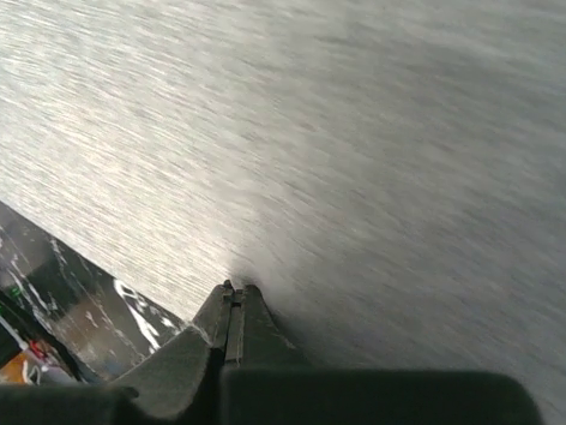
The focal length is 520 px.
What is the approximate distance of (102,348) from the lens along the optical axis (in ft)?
1.132

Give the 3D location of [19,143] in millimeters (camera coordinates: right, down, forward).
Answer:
(-100, -26, 195)

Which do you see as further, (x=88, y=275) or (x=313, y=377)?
(x=88, y=275)

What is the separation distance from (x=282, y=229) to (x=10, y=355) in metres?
0.516

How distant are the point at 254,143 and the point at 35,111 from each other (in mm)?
100

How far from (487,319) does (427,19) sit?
2.05 inches

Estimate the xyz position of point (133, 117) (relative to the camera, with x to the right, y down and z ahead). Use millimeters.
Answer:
(-37, -24, 129)

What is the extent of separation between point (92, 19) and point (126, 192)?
0.056m

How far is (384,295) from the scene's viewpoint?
105 millimetres

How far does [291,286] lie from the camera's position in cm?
12.7

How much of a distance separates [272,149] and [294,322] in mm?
54

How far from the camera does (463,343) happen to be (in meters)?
0.099

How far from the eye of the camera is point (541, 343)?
0.086m

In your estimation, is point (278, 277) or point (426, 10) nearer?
point (426, 10)

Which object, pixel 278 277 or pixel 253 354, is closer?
pixel 253 354

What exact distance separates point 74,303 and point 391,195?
0.887 feet

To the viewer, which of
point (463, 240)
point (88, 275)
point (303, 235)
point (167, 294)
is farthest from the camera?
point (88, 275)

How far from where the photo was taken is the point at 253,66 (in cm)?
9.3

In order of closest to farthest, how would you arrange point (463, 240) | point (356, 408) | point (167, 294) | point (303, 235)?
1. point (356, 408)
2. point (463, 240)
3. point (303, 235)
4. point (167, 294)

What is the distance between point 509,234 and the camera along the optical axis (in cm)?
7.8

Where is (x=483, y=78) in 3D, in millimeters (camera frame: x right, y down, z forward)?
(25, -17, 68)

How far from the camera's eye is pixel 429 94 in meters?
0.074

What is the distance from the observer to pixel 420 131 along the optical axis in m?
0.078
